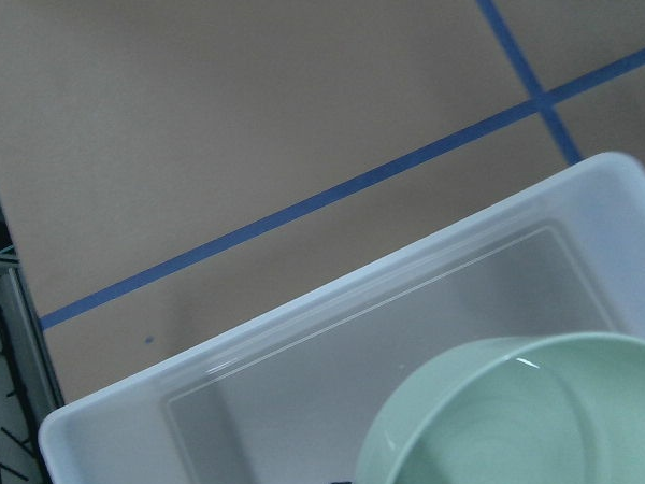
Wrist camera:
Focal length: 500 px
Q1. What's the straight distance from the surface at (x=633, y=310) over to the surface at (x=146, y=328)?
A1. 12.8 in

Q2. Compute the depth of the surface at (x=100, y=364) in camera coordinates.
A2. 14.2 in

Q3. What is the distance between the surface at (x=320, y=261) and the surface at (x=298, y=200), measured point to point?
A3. 1.8 in

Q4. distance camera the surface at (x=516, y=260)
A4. 12.8 in

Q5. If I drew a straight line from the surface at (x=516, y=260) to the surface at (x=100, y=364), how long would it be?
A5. 11.7 in

